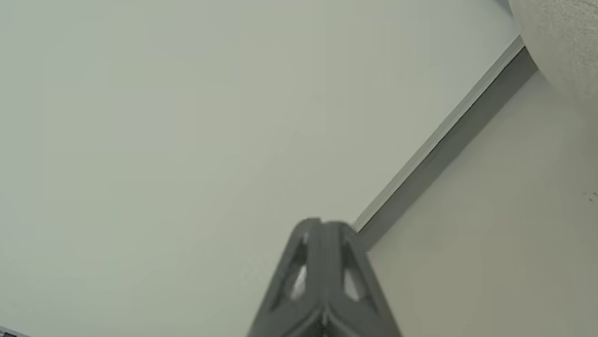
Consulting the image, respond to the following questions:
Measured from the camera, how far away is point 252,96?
756 mm

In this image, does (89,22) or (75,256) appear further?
(75,256)

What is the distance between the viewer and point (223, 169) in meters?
0.809

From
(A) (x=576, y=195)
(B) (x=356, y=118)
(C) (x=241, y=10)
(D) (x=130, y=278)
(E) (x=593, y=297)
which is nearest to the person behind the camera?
(E) (x=593, y=297)

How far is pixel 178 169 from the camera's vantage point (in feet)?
2.629

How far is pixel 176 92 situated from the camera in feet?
2.440

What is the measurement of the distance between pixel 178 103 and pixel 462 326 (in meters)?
0.511

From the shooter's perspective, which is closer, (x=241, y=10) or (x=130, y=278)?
(x=241, y=10)

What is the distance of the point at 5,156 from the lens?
2.496 ft

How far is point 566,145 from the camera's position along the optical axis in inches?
26.49

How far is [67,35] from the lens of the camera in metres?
0.689

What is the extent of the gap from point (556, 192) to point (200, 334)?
0.688 metres

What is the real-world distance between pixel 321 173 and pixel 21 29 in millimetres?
476

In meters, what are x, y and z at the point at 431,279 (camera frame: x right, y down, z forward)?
(0.204, 0.173, 0.768)

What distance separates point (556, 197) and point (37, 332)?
91.4 centimetres

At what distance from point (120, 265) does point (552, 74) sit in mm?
744

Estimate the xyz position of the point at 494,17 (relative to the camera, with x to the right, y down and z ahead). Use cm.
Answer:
(28.3, -21.6, 73.4)

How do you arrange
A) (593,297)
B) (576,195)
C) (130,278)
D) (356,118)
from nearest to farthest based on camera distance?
1. (593,297)
2. (576,195)
3. (356,118)
4. (130,278)

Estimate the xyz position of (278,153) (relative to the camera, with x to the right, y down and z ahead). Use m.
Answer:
(-0.033, -0.022, 0.806)

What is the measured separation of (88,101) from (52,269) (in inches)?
12.89

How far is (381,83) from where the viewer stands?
2.511 ft

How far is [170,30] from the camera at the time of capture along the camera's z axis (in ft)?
2.297
